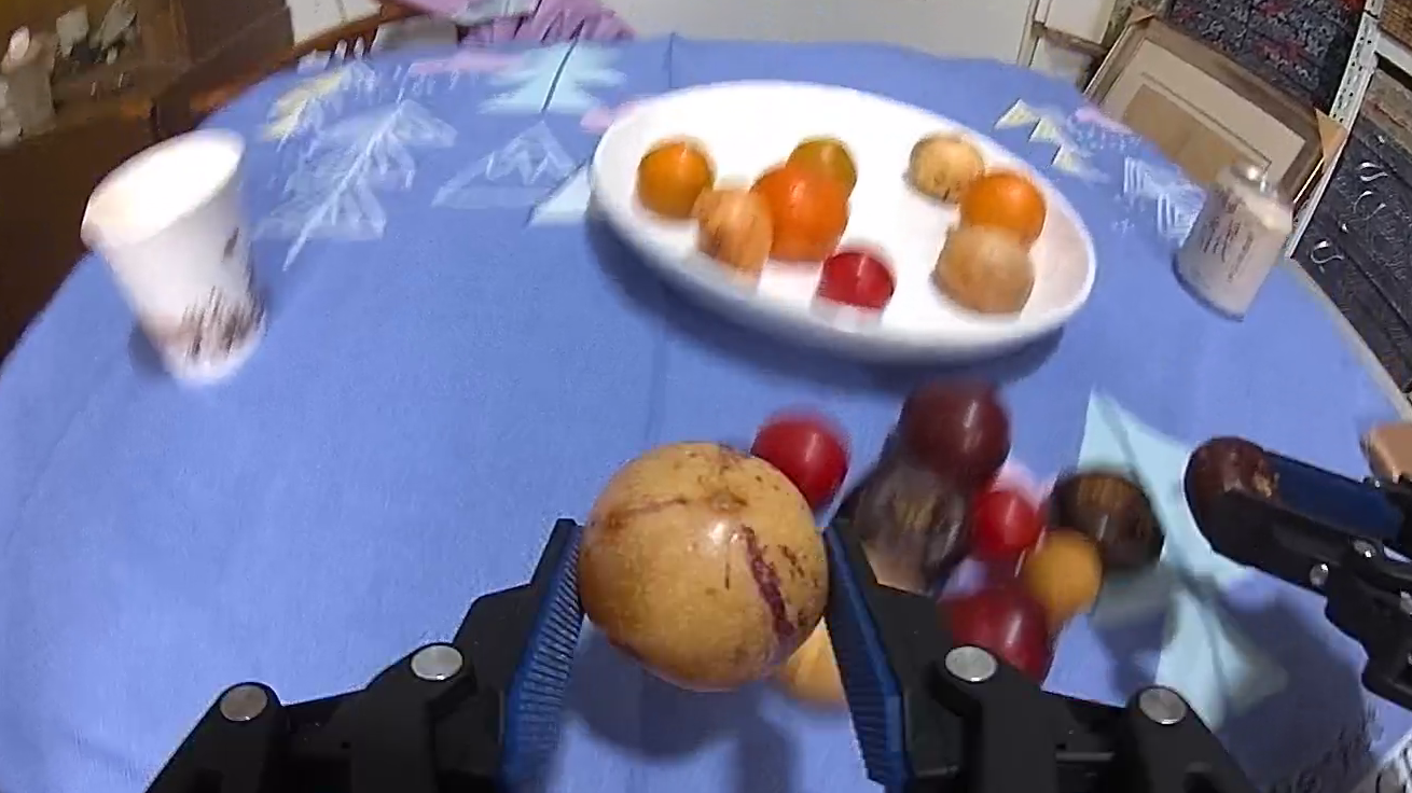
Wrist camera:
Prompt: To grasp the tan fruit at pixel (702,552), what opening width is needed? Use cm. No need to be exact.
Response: That'd be about 4 cm.

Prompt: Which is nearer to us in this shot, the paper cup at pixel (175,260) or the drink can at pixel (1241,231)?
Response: Going with the paper cup.

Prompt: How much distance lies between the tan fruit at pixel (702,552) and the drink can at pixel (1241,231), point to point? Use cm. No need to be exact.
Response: It's about 41 cm.

